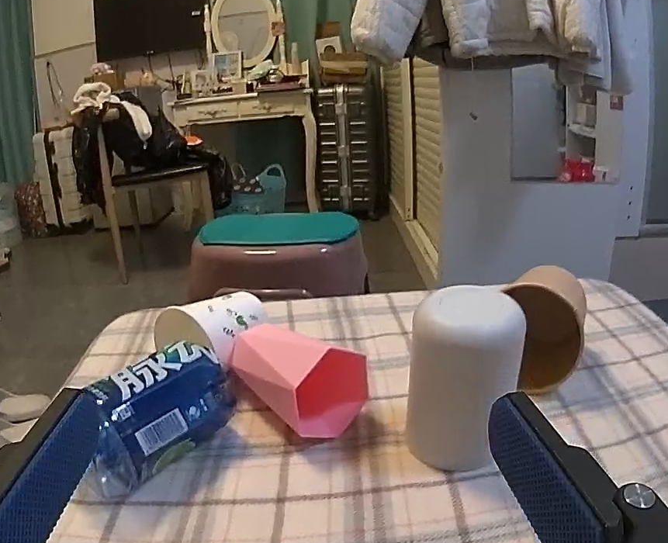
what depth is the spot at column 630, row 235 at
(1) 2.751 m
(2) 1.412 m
(2) 1.412 m
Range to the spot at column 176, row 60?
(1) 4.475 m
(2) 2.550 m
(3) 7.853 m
(2) 2.550 m
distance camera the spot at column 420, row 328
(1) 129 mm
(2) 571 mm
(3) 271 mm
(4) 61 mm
(3) 271 mm
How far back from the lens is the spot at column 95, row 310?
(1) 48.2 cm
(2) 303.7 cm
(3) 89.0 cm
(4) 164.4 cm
(4) 164.4 cm
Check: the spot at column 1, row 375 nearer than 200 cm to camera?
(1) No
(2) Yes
(2) Yes
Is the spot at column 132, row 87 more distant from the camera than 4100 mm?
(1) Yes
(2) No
(2) No
